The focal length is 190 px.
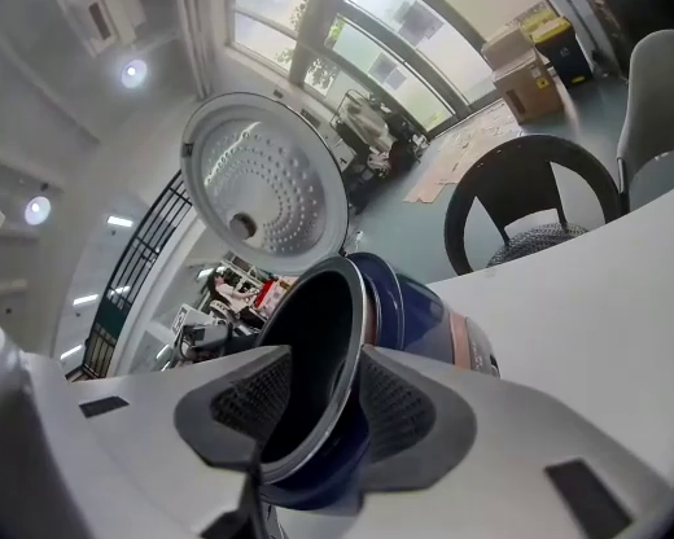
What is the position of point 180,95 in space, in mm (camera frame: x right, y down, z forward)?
(-3973, -4441, 3005)

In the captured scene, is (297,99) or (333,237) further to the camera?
(297,99)

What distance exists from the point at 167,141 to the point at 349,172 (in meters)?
4.583

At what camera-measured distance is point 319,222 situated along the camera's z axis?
0.772ft

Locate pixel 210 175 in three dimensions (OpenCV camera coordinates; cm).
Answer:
(-18.4, -13.6, 23.4)

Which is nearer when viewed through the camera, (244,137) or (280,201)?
(244,137)

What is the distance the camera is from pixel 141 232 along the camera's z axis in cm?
316.1

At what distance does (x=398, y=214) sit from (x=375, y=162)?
5.330 feet

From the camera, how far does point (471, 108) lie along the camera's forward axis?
6.511 feet

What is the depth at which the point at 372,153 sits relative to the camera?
339.2cm

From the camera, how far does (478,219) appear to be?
131.3 centimetres

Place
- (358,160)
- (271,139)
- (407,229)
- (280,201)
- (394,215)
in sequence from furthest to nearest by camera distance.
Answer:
(358,160) > (394,215) > (407,229) > (280,201) > (271,139)

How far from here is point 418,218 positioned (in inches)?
81.31

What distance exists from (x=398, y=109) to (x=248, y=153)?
3748 mm

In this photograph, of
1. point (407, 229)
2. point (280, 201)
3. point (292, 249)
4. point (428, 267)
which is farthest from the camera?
point (407, 229)

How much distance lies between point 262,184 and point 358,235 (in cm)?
315.8

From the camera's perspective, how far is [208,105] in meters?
0.145

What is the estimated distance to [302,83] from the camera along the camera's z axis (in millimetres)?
2954

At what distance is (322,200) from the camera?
0.690ft

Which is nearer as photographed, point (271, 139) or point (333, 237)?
point (271, 139)

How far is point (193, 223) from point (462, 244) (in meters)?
4.461

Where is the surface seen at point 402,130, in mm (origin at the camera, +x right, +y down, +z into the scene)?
(1064, -2152, 2581)

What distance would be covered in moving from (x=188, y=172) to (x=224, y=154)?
82mm
